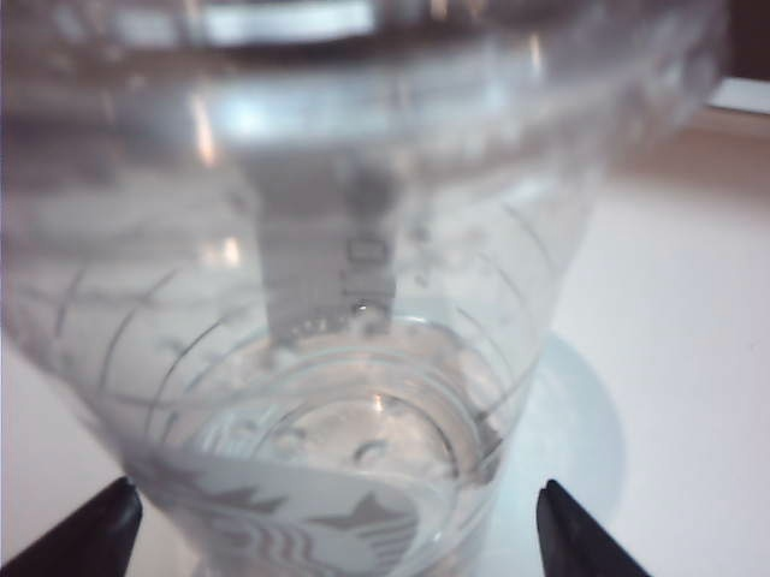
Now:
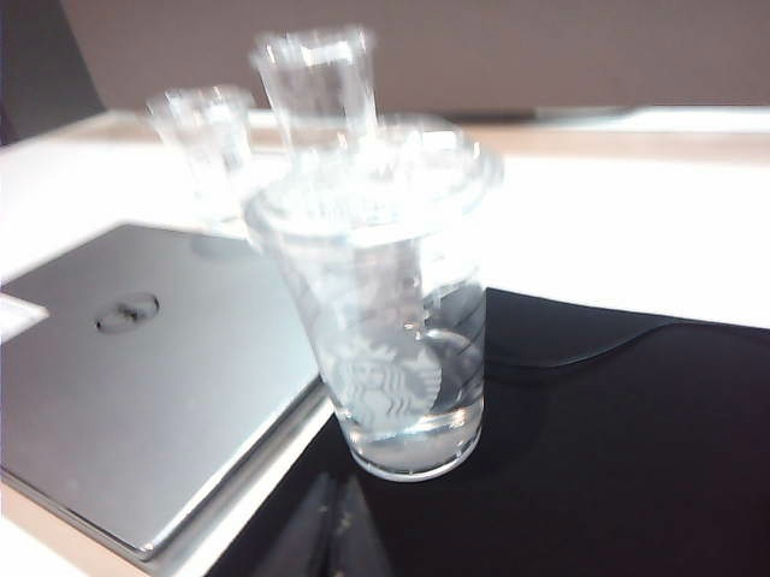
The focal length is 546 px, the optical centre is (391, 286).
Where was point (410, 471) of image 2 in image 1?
out of view
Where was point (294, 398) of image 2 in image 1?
out of view
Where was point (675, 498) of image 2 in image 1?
out of view
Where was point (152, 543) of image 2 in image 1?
out of view
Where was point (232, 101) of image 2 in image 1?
out of view
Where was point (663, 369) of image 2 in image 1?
out of view
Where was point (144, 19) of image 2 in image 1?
out of view
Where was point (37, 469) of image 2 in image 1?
out of view
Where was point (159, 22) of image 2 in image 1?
out of view
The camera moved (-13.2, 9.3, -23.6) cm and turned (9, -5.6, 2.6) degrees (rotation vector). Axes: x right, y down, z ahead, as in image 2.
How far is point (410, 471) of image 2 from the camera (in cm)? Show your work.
Same point in image 1: out of view, so can't triangulate
Depth ≈ 23.3 cm
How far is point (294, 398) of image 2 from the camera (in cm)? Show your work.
Same point in image 1: out of view, so can't triangulate
Depth ≈ 26.7 cm
